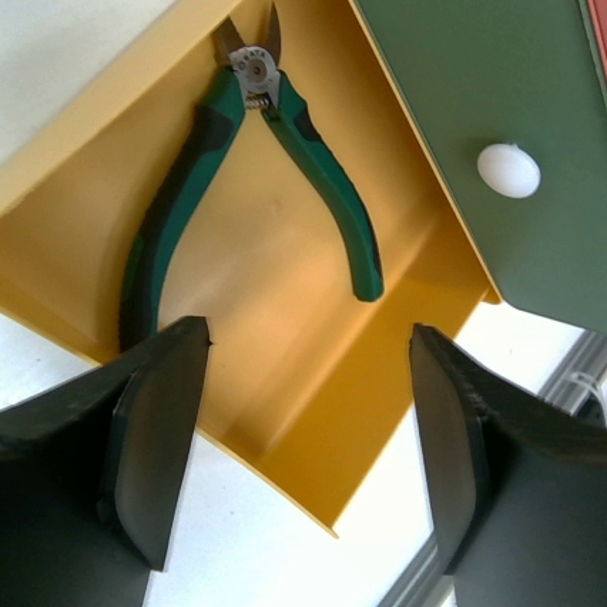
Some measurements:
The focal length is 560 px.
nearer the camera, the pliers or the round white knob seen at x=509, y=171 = round white knob
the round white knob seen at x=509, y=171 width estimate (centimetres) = 2.1
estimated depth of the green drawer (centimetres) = 15.2
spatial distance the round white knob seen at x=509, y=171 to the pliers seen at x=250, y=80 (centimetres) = 10.8
